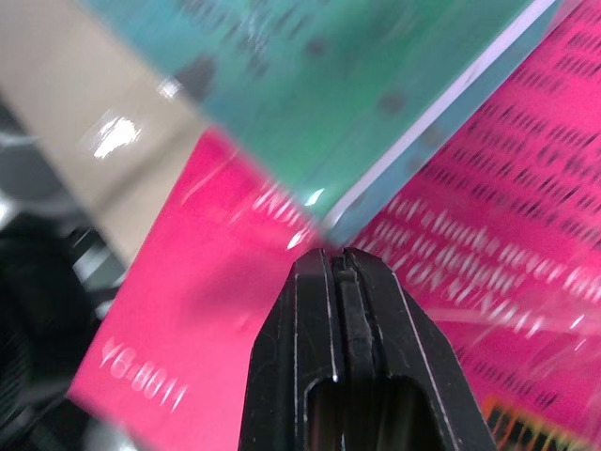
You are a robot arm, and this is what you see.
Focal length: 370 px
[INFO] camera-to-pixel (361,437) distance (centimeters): 6
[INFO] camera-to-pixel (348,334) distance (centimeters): 6
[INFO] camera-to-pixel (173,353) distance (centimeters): 11
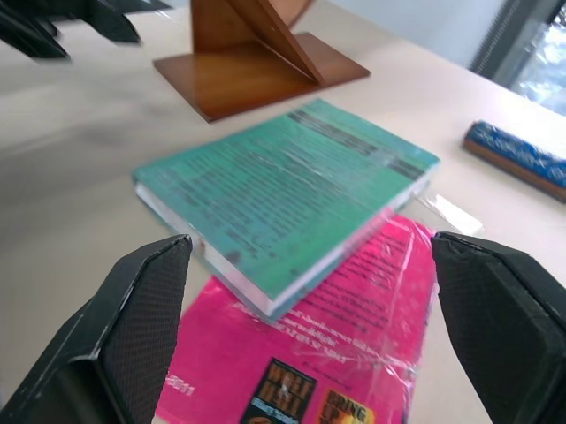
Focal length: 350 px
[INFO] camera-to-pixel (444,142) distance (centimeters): 43
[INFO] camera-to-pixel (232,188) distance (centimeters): 28
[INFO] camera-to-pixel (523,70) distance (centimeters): 78
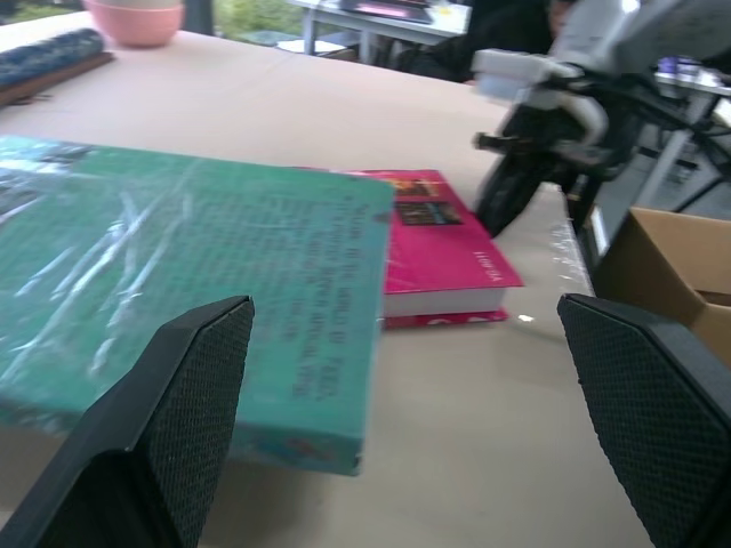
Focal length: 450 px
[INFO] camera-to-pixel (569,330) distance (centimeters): 10
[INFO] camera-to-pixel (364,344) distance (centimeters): 16
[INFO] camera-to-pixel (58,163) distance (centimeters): 24
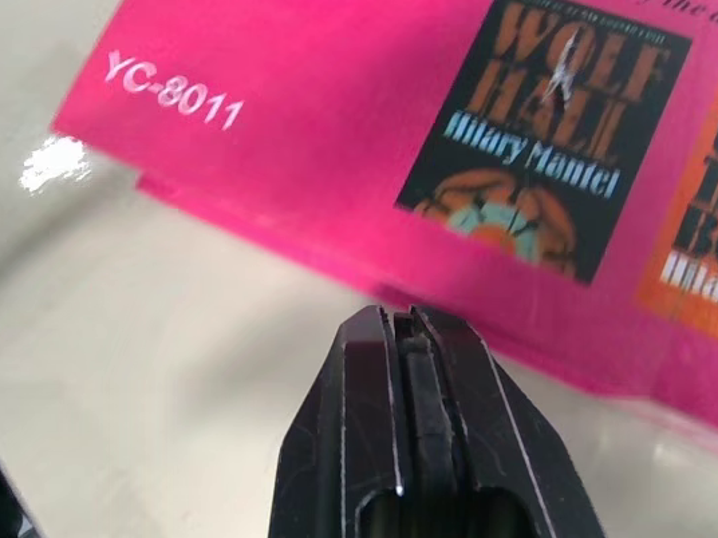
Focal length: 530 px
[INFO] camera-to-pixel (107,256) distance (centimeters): 13
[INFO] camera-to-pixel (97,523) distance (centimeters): 12
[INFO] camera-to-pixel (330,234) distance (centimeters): 10
